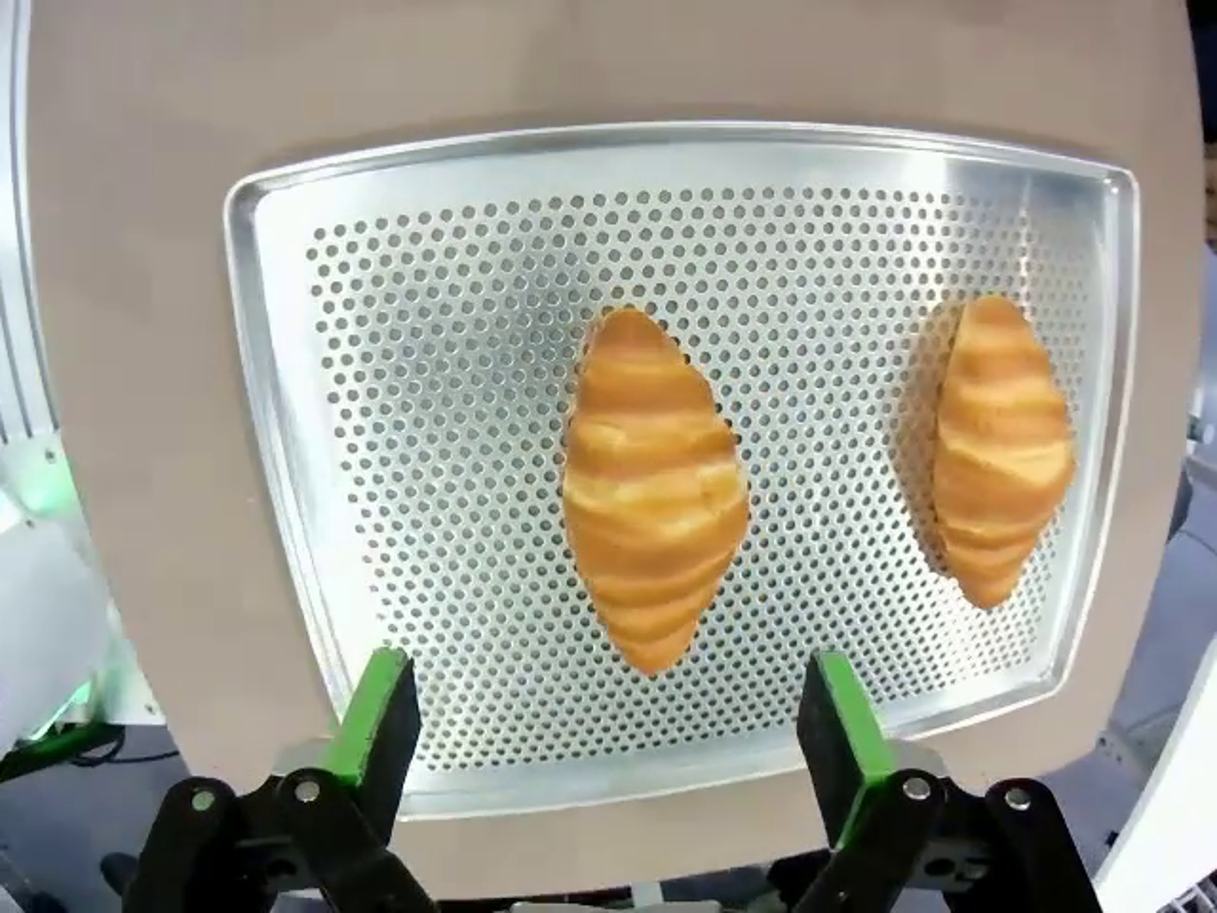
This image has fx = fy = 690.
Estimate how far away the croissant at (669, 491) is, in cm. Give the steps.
Real size ≈ 6.5 cm
Opposite edges: (563, 491), (746, 491)
Apparent size = 746 - 563 = 183 px
Distance from the camera = focal length · real size / apparent size = 690 · 6.5 / 183 = 24.5 cm
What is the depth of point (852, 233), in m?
0.25
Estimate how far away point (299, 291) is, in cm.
23.6
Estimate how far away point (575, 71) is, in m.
0.22
